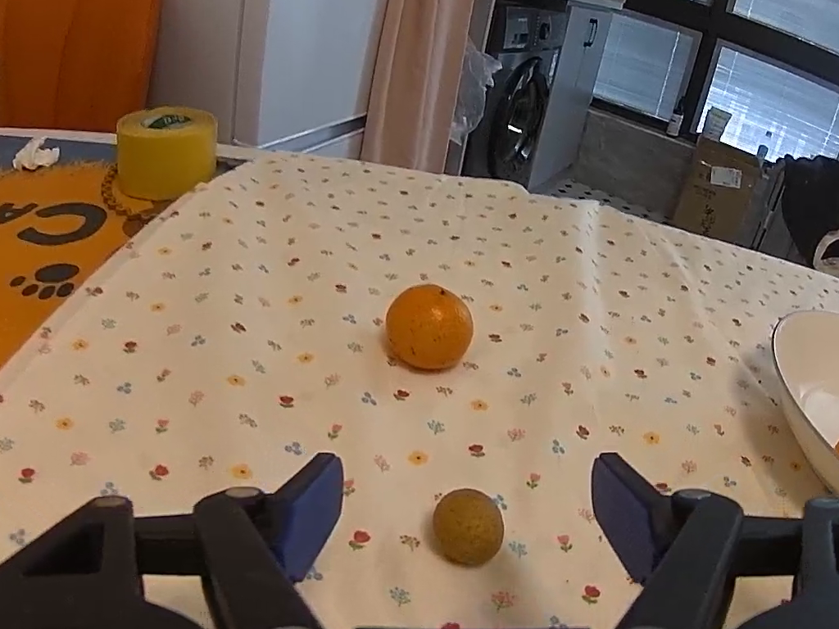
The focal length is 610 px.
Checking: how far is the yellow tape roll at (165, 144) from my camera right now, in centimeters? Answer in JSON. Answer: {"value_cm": 37.9}
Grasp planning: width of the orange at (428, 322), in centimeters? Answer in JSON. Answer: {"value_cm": 4.1}
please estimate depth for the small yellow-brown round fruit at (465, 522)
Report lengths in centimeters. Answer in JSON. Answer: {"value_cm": 20.1}
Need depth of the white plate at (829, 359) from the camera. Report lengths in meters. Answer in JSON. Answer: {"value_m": 0.348}
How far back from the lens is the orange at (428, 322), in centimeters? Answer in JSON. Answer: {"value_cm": 28.2}
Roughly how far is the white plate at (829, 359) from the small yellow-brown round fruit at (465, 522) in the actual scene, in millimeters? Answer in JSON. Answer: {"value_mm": 281}
